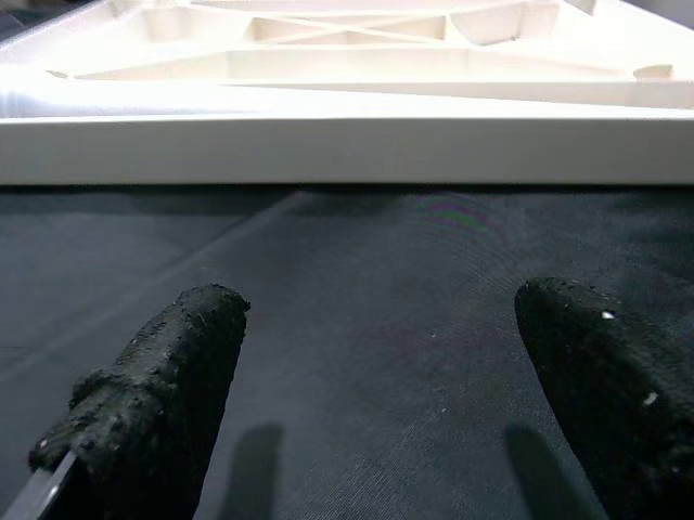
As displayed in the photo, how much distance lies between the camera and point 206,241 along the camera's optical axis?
0.591 feet

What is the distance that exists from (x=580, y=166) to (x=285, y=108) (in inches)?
5.50

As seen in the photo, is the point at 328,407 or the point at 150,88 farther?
the point at 150,88

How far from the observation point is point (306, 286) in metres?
0.163

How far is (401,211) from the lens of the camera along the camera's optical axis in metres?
0.192

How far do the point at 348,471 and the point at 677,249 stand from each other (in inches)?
6.09

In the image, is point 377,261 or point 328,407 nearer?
point 328,407

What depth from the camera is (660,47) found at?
26.7cm

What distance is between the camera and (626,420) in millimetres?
63

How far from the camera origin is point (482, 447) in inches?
4.62

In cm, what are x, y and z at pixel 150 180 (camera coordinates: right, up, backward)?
(-9.7, 3.7, -20.7)

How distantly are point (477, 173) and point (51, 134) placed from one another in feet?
0.640

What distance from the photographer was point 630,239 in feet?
0.579

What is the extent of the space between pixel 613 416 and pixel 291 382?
0.299ft

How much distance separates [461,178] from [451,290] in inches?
2.78

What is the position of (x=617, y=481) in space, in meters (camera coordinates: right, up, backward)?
(0.041, -0.034, -0.066)

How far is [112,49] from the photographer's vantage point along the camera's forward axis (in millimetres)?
308

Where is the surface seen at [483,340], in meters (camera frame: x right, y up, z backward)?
(0.043, -0.027, -0.144)

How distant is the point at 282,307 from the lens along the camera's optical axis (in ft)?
0.512

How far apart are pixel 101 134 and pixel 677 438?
8.84 inches
